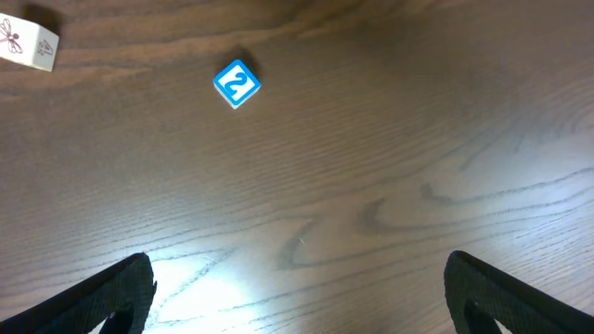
For the arm to point straight at the white block at (28, 41), its up/down shift in the gripper's own frame is 6 cm up.
The TCP must translate sideways to align with the white block at (28, 41), by 20 cm to the left.
In the gripper's forward direction, the gap from the tips to the white block at (28, 41) measures 17 cm.
